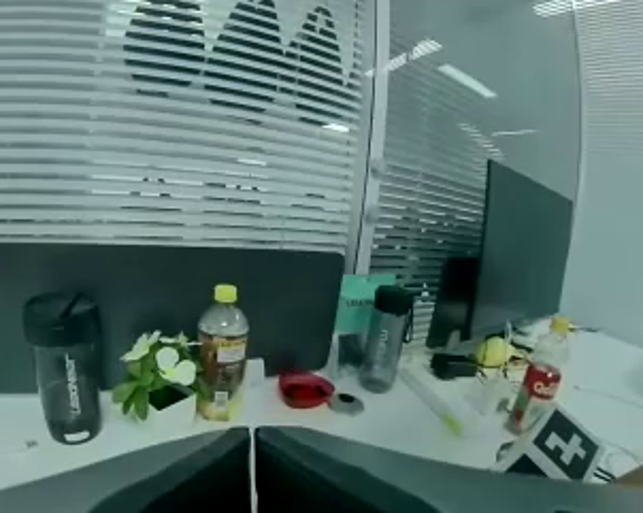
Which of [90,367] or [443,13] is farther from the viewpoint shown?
[443,13]

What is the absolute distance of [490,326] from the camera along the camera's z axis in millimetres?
705

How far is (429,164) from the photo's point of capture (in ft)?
2.492

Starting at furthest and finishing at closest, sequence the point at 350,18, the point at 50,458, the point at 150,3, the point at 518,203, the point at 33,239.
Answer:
1. the point at 518,203
2. the point at 350,18
3. the point at 150,3
4. the point at 33,239
5. the point at 50,458

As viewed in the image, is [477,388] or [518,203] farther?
[518,203]

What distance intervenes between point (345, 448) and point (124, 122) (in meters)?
0.523

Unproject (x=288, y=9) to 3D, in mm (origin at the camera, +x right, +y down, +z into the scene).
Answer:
(-41, -471, 533)

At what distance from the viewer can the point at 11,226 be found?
33.2 cm

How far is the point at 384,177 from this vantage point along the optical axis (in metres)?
0.687

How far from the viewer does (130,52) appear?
15.89 inches

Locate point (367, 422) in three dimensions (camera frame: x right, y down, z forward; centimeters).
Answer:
(8.3, 26.8, 49.5)

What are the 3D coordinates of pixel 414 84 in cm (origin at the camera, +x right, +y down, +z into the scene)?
(22.0, -38.6, 69.4)

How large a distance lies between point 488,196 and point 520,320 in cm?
39.1

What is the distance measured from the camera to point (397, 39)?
650 mm

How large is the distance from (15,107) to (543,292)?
1.268m

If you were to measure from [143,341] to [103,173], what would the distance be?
26.7 centimetres

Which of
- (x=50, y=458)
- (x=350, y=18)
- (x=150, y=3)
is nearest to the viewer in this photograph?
(x=50, y=458)

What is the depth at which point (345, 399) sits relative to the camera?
550 mm

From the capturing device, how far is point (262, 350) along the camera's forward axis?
532 millimetres

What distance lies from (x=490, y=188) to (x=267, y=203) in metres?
0.432

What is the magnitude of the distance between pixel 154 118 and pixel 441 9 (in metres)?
0.756

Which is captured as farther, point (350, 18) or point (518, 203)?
point (518, 203)

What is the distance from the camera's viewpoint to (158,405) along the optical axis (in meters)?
0.351
